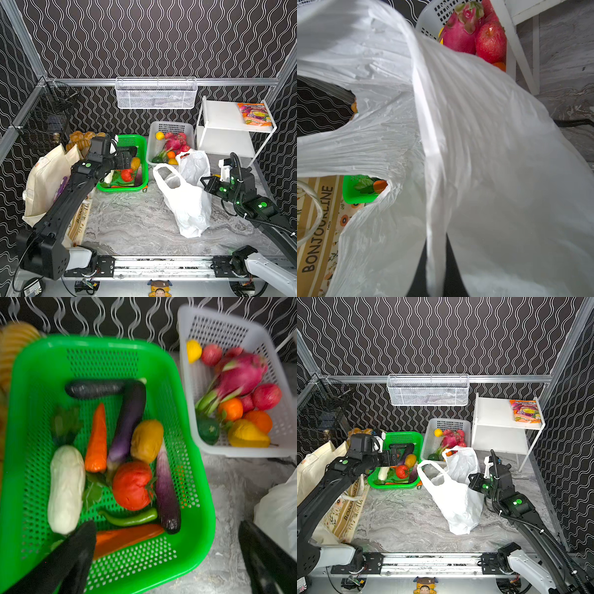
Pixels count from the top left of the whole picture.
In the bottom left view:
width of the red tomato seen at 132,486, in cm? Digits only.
5.6
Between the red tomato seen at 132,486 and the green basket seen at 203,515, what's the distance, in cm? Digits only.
12.0
